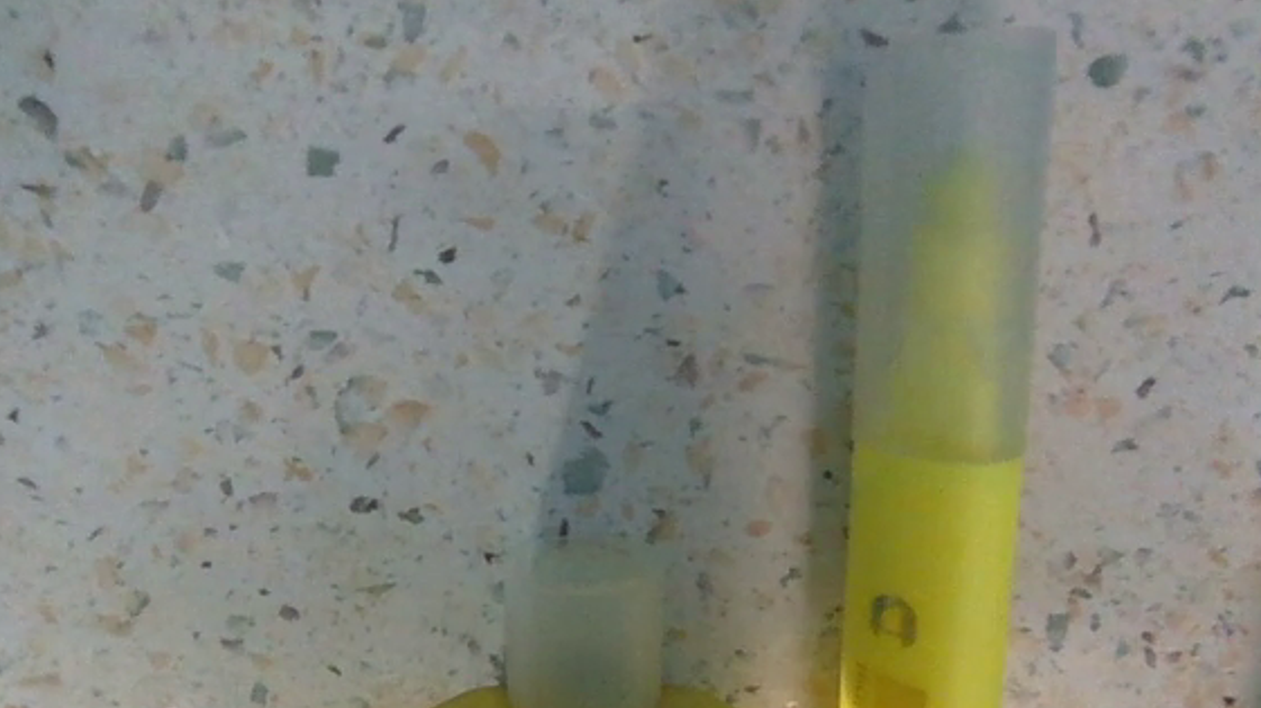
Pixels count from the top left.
1. Report the depth value at the translucent pen cap located at x=958, y=102. Answer in inches. No need to be exact. Reply in plain English.
From the lens, the translucent pen cap located at x=958, y=102 is about 3 in away.
2. Verify: width of the translucent pen cap located at x=958, y=102 > 1.3 in?
no
